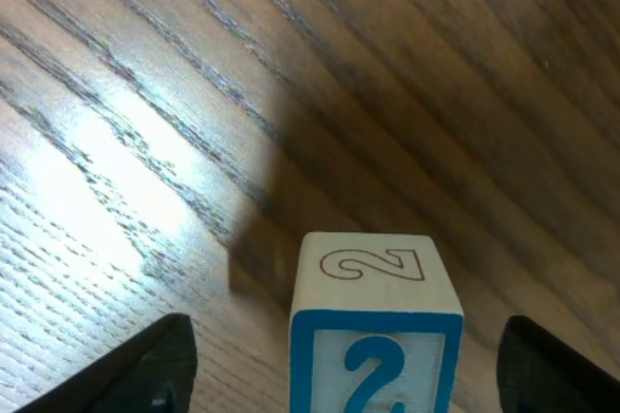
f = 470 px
- How far would the fingers have to move in a straight line to touch the cube near (375, 310) in cm? Roughly is fine. Reply in plain English.
- Roughly 2 centimetres.
